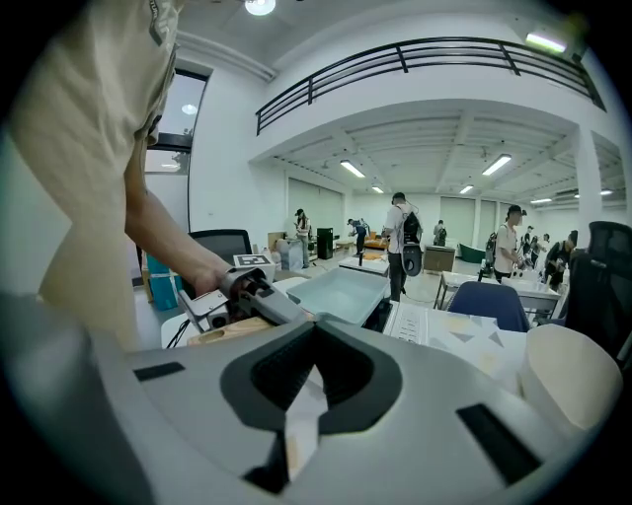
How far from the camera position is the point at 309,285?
0.348 m

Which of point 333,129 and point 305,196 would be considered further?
point 305,196

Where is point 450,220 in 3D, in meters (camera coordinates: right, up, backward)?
(4.792, 0.999, -4.179)

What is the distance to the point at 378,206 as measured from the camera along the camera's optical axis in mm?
5098

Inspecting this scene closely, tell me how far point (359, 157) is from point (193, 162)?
341.9 centimetres

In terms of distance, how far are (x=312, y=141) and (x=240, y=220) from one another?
2.184 metres

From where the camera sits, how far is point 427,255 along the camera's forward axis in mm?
3487

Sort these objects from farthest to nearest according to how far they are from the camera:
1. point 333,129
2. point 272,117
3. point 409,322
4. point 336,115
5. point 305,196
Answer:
1. point 305,196
2. point 272,117
3. point 333,129
4. point 336,115
5. point 409,322

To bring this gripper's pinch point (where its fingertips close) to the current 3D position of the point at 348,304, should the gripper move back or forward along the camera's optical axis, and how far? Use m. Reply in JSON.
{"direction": "forward", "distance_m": 0.211}

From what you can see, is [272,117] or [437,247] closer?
[272,117]

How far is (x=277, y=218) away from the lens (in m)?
3.703

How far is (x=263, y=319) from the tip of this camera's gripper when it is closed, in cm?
8.6

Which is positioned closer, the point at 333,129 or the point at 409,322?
the point at 409,322

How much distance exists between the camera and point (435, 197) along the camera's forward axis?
4.387m

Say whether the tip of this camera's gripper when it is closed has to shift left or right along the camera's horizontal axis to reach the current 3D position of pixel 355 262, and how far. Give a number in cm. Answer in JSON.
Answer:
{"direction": "right", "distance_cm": 51.2}

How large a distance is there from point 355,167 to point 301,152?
1275 millimetres

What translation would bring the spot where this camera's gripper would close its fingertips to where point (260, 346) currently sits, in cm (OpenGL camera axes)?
(-2.3, 0.0, 3.8)

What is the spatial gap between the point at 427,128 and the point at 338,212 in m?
4.264

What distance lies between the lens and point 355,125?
6.445 ft

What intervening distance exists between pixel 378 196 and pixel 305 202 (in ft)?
8.894

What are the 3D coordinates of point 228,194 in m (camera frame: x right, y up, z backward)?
(-1.766, 1.090, -2.670)

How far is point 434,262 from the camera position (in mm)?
3369

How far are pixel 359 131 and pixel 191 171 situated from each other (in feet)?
10.100

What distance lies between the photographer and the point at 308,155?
126.55 inches

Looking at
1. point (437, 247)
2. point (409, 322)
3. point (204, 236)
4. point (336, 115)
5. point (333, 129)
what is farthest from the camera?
point (437, 247)

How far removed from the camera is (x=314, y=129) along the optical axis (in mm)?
1821

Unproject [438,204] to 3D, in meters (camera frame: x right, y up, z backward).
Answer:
(4.440, 1.586, -4.365)
